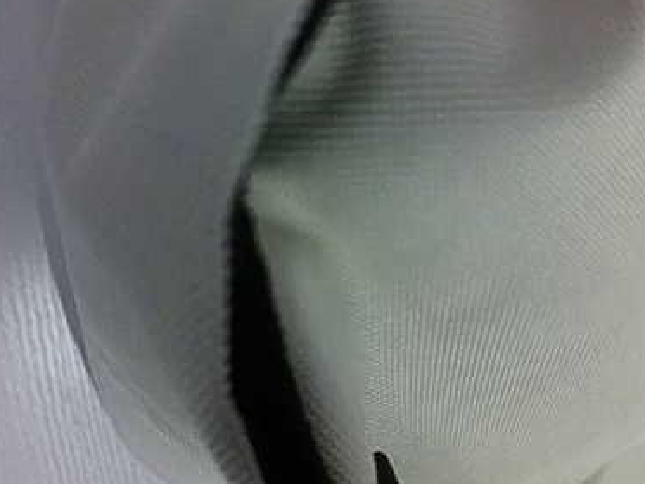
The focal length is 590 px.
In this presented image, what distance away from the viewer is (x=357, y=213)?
0.495 ft

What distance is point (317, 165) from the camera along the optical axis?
145mm

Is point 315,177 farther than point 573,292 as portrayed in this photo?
No

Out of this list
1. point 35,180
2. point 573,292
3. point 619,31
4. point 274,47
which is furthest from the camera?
point 573,292

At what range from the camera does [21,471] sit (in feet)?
0.505

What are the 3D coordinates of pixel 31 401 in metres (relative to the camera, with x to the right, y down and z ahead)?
(-0.082, 0.047, 0.151)

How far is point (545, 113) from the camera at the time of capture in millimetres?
154

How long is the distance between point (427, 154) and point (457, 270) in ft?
0.117

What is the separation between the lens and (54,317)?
149 mm

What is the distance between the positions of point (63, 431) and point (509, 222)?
0.144m

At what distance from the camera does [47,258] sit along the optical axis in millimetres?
143

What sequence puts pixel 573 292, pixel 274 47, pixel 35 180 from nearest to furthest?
pixel 274 47 → pixel 35 180 → pixel 573 292

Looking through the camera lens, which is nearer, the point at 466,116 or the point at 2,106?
the point at 2,106

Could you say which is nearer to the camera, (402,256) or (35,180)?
(35,180)

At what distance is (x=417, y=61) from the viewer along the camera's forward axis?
0.464 ft

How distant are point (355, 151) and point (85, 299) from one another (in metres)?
0.079

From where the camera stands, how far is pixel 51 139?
132 millimetres

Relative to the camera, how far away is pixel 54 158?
0.133m

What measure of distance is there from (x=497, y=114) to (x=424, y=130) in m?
0.021

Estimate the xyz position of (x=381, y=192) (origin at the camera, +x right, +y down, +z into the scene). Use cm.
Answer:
(1.5, -1.3, 15.0)

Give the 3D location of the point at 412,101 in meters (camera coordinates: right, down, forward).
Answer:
(0.023, -0.035, 0.144)

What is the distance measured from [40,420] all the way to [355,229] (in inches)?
4.19
